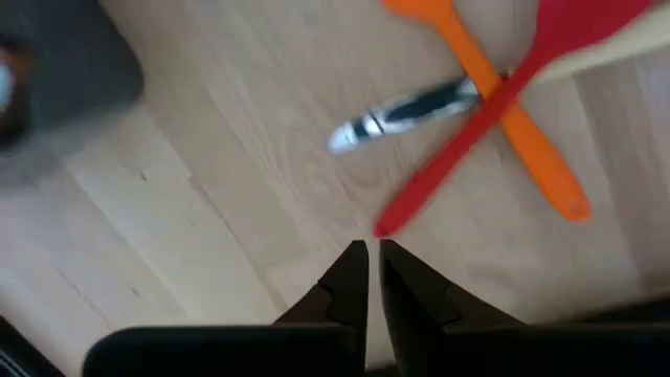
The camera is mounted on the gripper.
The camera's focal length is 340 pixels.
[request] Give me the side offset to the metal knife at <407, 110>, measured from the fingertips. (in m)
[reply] 0.030 right
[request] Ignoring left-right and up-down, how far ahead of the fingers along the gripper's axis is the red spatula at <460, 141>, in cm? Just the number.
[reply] 9.7
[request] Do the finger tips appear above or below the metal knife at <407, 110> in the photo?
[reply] below
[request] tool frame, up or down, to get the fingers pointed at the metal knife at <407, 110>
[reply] up
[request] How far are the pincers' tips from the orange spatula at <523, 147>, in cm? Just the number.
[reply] 13.1
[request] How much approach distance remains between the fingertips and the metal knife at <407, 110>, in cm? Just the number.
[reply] 10.5
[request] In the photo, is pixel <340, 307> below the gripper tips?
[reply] yes
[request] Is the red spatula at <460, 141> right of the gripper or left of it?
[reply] right
